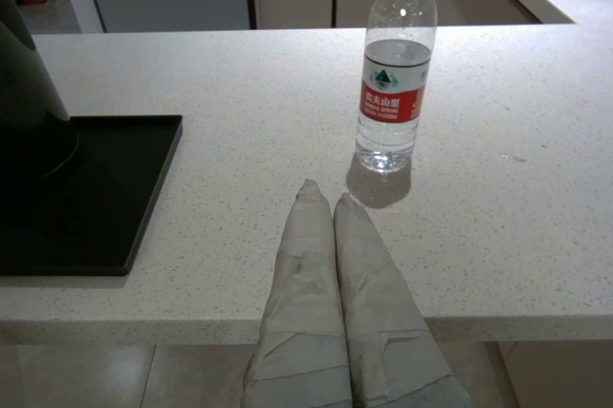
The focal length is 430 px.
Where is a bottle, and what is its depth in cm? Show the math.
Pixel: (396, 86)
Endpoints: (361, 82), (424, 89)
Span in the image = √((424 - 361)² + (89 - 82)²) = 63 px
Real span ≈ 5.8 cm
Distance = focal length × real span / span in the image = 430 × 5.8 / 63 = 39.6 cm
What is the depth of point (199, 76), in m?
0.621
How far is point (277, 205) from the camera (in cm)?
42.5
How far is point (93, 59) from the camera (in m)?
0.665
